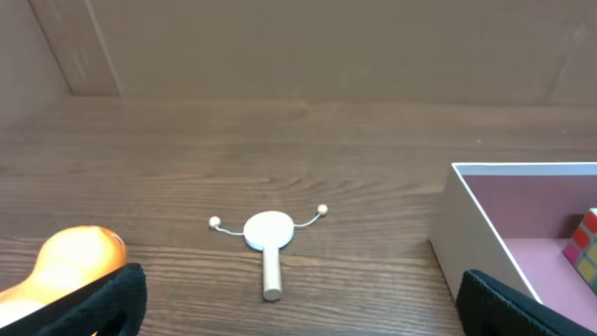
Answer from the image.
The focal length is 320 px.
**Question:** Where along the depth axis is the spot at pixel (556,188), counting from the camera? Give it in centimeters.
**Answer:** It's 27.5 cm away.

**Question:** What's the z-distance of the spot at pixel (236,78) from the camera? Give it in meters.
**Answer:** The depth is 0.603 m.

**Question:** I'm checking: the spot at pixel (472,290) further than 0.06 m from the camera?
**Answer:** yes

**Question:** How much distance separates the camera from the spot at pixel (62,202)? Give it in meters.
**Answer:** 0.381 m or so.

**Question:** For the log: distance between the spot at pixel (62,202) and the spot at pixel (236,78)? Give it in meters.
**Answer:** Just about 0.345 m.

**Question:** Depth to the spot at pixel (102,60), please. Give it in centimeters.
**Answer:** The camera is 61.3 cm from the spot at pixel (102,60).

